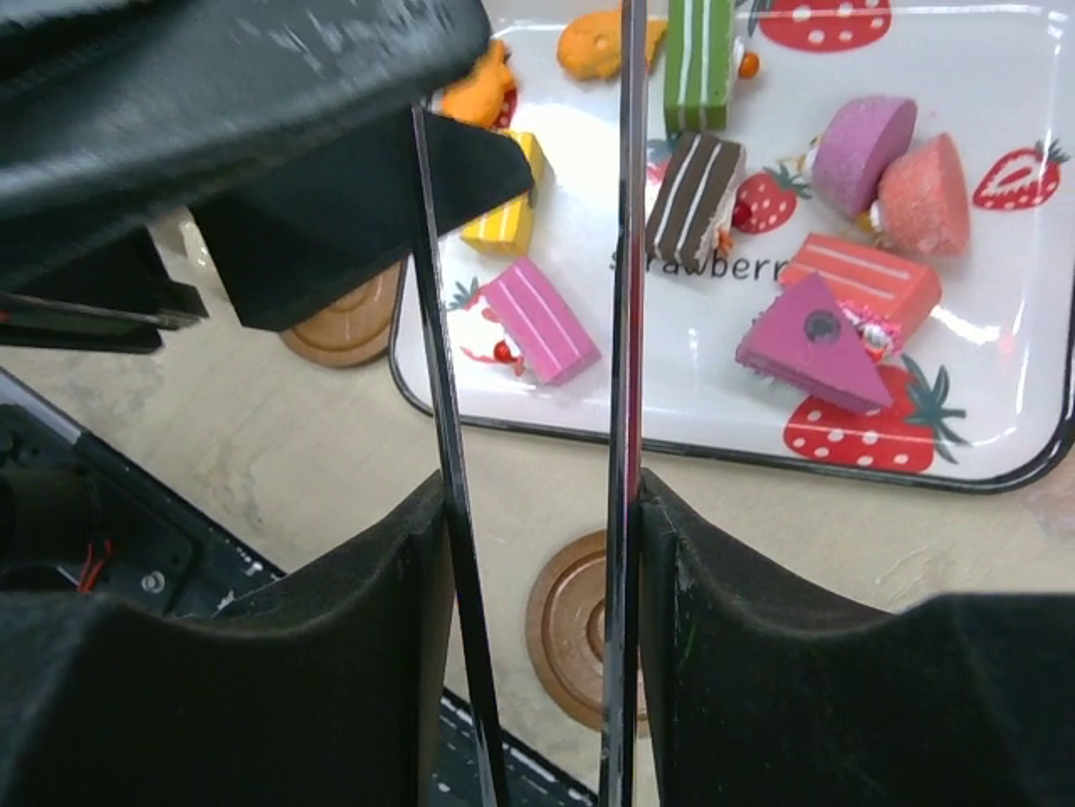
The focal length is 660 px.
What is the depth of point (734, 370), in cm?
35.4
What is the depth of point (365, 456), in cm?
40.8
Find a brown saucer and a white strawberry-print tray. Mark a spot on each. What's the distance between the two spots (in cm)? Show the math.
Brown saucer: pixel (565, 609), depth ≈ 36.1 cm
White strawberry-print tray: pixel (980, 419), depth ≈ 32.3 cm
Difference across the image ≈ 22.9 cm
Depth difference = 36.1 − 32.3 = 3.8 cm
Straight-line distance = √(difference across the image² + depth difference²) = √(22.9² + 3.8²) = 23.2 cm
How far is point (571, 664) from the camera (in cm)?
35.8
